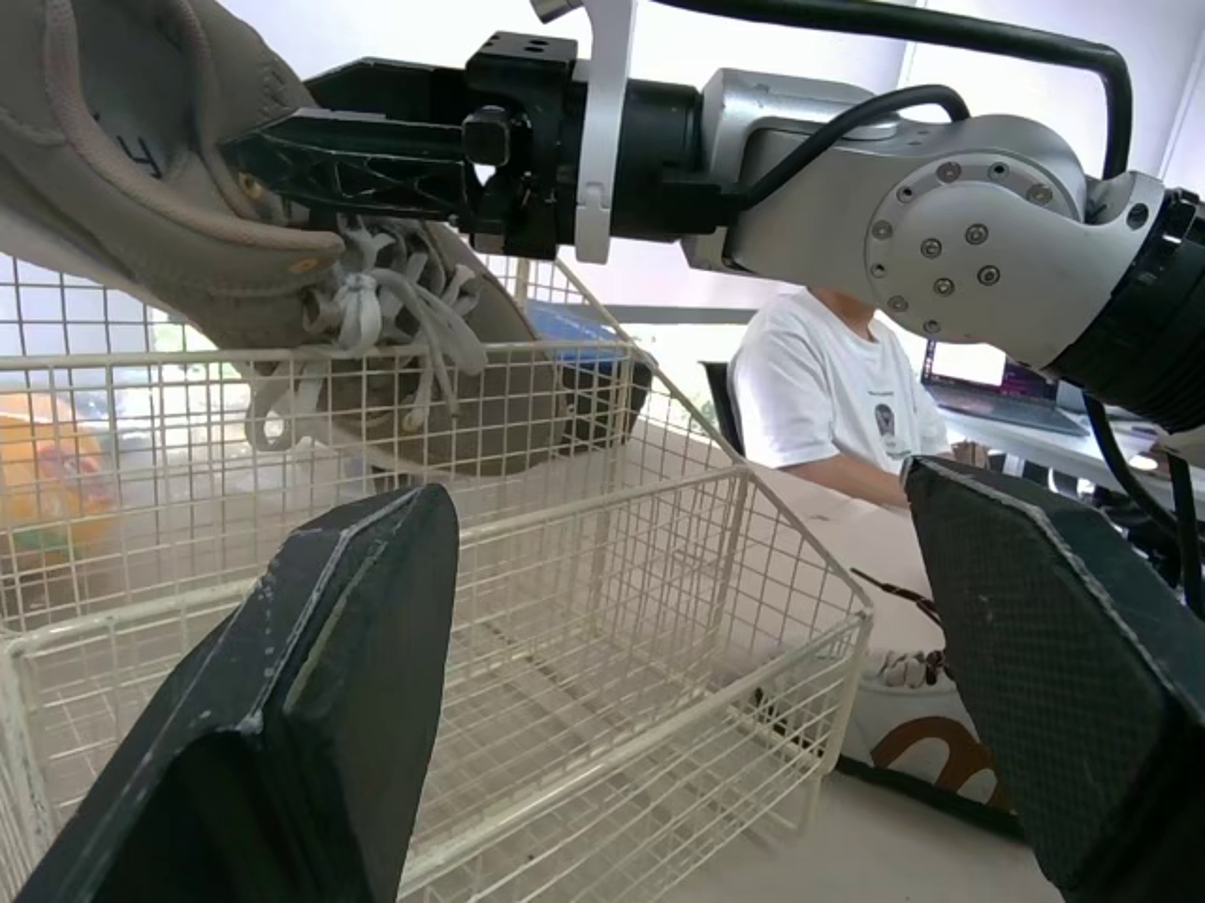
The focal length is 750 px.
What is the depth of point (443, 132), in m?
0.19
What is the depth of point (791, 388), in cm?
97.9
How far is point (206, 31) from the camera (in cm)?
19.1
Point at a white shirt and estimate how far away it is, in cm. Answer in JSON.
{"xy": [831, 386], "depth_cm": 98.8}
